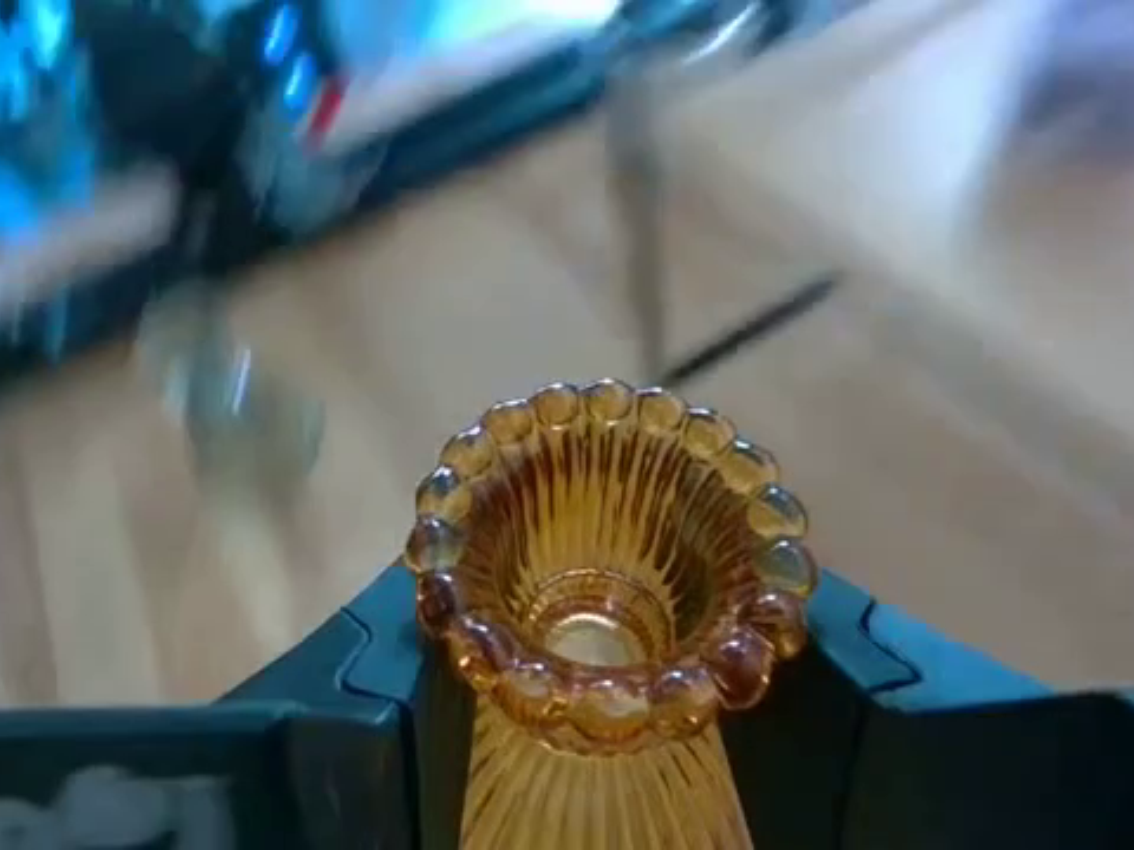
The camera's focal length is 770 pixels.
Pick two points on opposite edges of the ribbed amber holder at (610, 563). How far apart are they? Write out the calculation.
Real size ≈ 3.6 cm
Opposite edges: (419, 615), (802, 615)
Size in pixels = 802 − 419 = 383 px
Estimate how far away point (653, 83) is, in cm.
51.4
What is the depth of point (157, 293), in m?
0.458
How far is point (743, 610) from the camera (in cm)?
7.4
